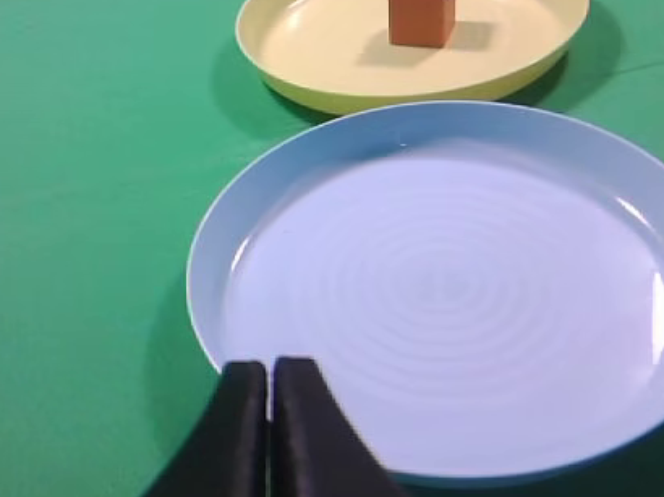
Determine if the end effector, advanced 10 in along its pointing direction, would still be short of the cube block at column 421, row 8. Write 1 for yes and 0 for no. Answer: 1
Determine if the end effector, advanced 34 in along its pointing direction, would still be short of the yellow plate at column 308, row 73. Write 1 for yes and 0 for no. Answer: 0
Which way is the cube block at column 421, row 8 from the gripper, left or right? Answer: Right
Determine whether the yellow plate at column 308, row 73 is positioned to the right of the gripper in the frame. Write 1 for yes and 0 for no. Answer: 1
